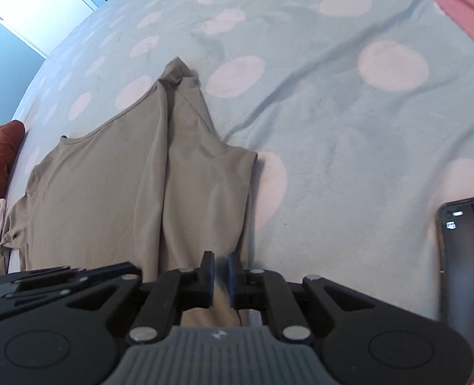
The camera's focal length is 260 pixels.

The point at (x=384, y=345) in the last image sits 4.9 centimetres from the camera.
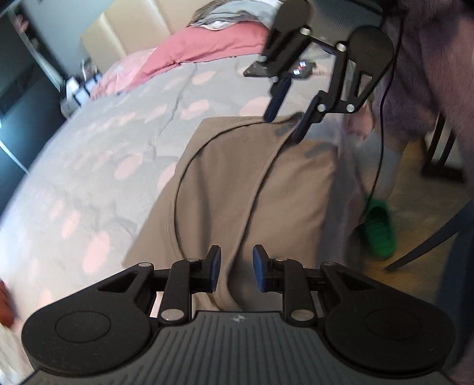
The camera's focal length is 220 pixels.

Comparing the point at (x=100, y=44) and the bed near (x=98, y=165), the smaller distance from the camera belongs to the bed near (x=98, y=165).
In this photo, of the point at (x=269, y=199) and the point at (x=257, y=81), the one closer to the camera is the point at (x=269, y=199).
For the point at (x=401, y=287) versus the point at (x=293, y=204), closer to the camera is the point at (x=293, y=204).
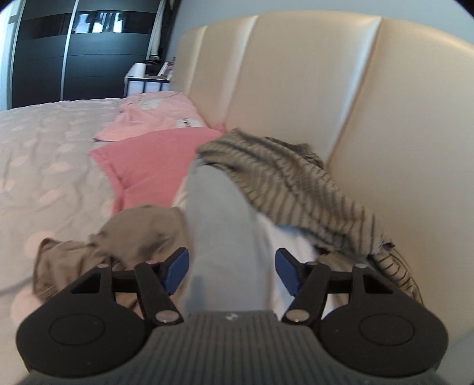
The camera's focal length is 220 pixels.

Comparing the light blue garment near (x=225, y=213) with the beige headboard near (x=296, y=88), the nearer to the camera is the light blue garment.
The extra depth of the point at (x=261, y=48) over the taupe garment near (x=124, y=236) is 31.8 centimetres.
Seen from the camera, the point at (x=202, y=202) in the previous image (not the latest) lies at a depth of 21.4 centimetres.
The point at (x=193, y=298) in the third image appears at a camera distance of 15.3 centimetres.
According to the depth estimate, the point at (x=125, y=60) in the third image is 165.3 centimetres from the camera.
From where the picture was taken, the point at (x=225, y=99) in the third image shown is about 73.1 centimetres away.
